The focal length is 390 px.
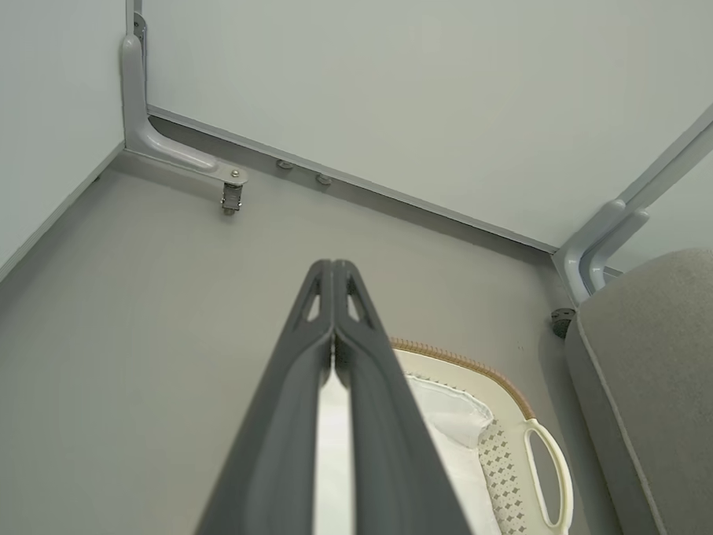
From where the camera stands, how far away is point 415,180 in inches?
30.99

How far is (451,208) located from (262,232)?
1.334ft

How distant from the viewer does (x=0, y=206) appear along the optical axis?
355mm

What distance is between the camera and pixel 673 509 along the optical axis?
47.5 centimetres

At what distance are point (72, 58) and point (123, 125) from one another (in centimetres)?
18.2

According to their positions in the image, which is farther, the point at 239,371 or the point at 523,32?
the point at 523,32

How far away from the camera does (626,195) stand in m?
0.801

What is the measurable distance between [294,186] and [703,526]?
0.789 meters

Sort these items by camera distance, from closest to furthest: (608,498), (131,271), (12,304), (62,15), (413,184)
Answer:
(62,15), (12,304), (131,271), (608,498), (413,184)

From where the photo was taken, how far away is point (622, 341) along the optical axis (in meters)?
0.600

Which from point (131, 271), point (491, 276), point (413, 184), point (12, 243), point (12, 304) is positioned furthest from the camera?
point (491, 276)

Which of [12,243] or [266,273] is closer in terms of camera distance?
[12,243]

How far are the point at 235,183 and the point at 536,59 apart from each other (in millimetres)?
533

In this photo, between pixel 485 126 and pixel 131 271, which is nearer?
pixel 131 271

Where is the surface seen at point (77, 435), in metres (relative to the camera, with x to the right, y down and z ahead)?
(-0.309, 0.188, 0.398)

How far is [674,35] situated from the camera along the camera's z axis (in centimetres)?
58.8

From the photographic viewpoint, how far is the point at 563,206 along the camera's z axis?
0.823 metres

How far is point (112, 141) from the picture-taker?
0.548 meters

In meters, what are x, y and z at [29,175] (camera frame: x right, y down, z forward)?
(-0.365, -0.103, 0.386)

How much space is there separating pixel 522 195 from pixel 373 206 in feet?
1.002

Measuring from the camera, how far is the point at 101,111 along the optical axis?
0.490 metres

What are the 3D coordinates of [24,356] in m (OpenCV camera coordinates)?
(-0.398, 0.108, 0.421)

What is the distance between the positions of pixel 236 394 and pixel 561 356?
63.0cm
